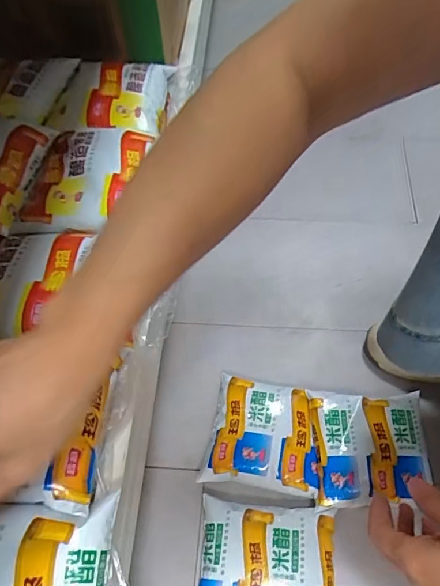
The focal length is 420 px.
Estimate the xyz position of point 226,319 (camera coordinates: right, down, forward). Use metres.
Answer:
(0.010, 0.040, 0.591)

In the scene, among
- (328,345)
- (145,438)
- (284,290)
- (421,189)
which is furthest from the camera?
(421,189)

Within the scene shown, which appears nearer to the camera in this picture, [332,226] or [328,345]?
[328,345]

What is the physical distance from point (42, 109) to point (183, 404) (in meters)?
0.355

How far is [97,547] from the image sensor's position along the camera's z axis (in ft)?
0.843

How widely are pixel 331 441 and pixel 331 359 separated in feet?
0.426

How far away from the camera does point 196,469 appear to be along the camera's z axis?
47.5 cm

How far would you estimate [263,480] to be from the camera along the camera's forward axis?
0.440 meters

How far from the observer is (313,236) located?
0.668 meters

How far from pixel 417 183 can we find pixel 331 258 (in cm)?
18.4

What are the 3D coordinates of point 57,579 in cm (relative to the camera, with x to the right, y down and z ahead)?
(-10.1, 17.7, 24.0)

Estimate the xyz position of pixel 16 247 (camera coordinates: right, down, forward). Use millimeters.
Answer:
(-168, -35, 370)

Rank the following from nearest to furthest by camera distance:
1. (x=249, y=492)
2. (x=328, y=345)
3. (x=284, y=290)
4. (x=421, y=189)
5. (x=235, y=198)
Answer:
1. (x=235, y=198)
2. (x=249, y=492)
3. (x=328, y=345)
4. (x=284, y=290)
5. (x=421, y=189)

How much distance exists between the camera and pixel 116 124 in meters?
0.461

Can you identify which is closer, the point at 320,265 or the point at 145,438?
the point at 145,438

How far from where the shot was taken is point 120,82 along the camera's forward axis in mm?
501

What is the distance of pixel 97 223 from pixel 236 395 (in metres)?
0.247

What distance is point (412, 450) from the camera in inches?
17.42

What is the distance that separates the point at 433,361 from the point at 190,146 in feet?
0.897

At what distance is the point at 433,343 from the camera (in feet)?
1.159

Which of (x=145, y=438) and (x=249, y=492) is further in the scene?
(x=249, y=492)

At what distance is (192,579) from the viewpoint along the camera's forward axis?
40.4 centimetres

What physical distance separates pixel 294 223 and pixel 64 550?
54.4cm
